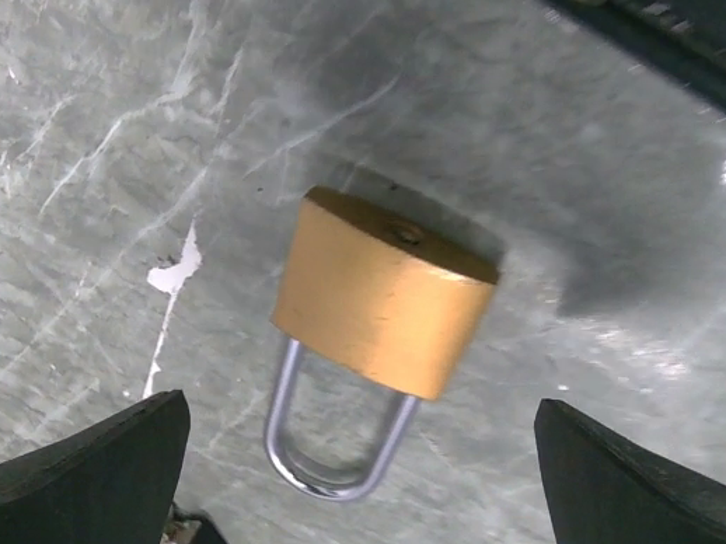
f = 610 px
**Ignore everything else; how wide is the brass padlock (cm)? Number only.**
5.4

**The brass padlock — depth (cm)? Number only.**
15.9

